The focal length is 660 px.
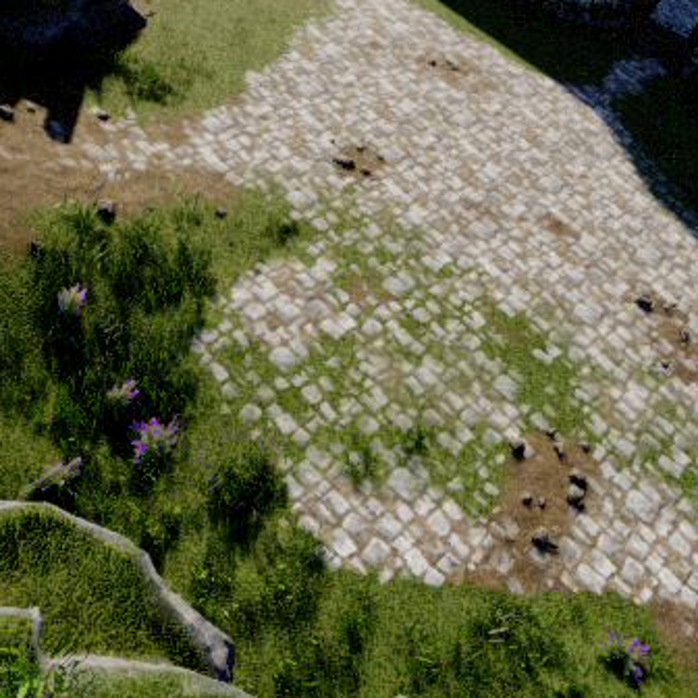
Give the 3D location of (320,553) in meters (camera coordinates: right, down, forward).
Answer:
(-0.37, 2.73, 9.35)

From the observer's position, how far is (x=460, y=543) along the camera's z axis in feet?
32.3

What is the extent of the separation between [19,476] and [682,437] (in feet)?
34.7

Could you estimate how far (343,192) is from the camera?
13714 mm

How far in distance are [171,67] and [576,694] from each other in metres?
14.4

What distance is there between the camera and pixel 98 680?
642cm

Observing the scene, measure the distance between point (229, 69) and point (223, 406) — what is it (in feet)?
30.0

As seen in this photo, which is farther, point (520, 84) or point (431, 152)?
point (520, 84)

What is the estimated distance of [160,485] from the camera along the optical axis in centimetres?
944

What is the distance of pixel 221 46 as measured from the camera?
52.1ft

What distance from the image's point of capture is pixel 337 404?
10753mm

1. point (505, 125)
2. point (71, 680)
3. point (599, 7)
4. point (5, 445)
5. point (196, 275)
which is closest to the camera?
point (71, 680)

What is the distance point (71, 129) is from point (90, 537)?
27.8 feet

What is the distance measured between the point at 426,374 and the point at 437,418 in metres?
0.84

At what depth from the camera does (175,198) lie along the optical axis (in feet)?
41.1

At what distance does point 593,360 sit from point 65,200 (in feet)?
32.1

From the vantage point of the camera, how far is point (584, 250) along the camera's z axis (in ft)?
46.7

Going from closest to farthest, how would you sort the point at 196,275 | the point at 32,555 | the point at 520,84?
1. the point at 32,555
2. the point at 196,275
3. the point at 520,84

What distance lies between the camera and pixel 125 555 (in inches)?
289

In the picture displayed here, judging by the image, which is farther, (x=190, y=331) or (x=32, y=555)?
(x=190, y=331)

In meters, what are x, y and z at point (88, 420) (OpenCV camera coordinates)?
(-3.71, 0.97, 9.67)

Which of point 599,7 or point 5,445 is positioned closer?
point 5,445

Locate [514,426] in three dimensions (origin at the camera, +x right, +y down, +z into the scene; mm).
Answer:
(2771, 1245, 11212)
